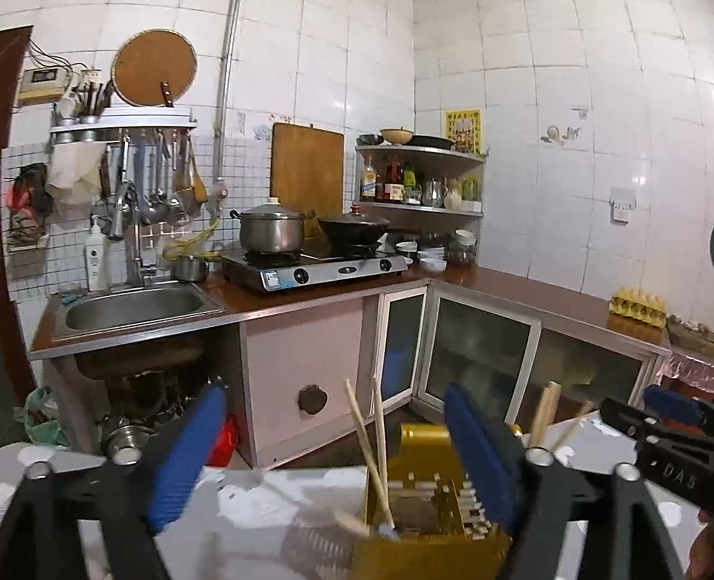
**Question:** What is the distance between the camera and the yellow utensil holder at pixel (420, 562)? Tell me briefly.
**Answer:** Around 18.5cm.

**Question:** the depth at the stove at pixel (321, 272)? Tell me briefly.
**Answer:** 119.2cm or so.

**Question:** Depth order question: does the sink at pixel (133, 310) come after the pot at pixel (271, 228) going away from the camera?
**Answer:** No

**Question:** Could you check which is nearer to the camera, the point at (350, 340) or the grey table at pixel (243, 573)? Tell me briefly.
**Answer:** the grey table at pixel (243, 573)

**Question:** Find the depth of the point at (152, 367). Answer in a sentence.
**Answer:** The camera is 84.8cm from the point at (152, 367).

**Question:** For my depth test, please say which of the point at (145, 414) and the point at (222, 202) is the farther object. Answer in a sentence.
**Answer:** I think the point at (222, 202).

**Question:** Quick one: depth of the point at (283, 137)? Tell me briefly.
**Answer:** 148.4cm or so.

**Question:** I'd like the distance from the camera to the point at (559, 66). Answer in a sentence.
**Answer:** The camera is 133.6cm from the point at (559, 66).

